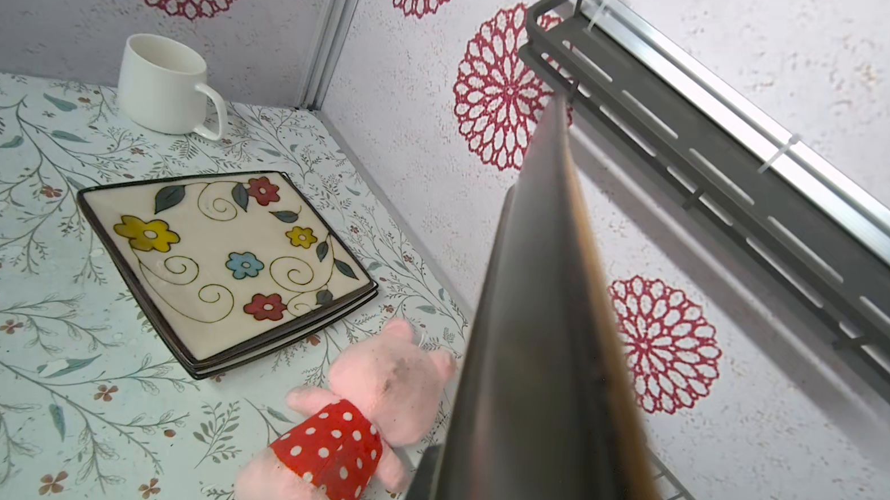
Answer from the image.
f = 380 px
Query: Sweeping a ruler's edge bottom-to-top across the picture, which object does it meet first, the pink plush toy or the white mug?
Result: the pink plush toy
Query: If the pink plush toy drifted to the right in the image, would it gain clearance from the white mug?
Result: yes
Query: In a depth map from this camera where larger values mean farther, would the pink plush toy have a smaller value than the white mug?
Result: yes
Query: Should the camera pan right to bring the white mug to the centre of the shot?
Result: no
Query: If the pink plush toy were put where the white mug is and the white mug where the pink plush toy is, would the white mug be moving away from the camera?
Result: no
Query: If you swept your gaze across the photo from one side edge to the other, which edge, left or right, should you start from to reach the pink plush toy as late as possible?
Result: right
